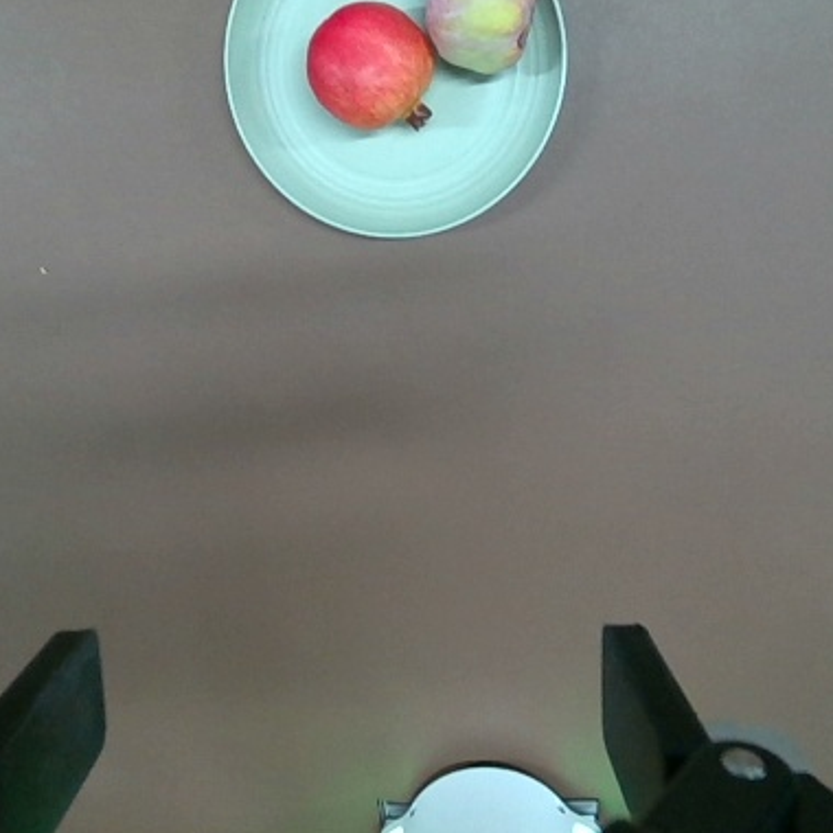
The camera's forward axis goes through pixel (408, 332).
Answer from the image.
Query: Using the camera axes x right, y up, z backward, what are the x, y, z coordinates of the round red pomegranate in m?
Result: -0.025, 0.166, -0.508
